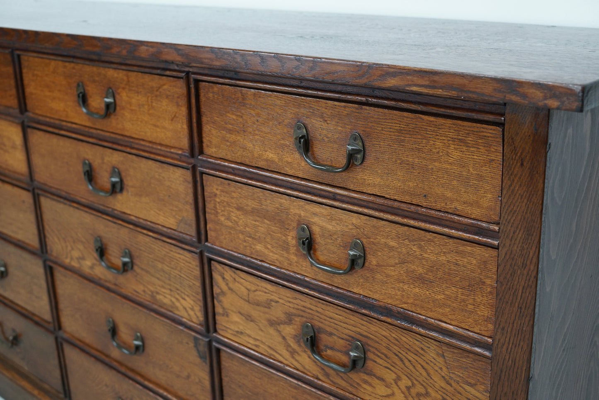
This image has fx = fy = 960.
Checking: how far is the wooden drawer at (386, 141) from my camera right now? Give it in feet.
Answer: 3.9
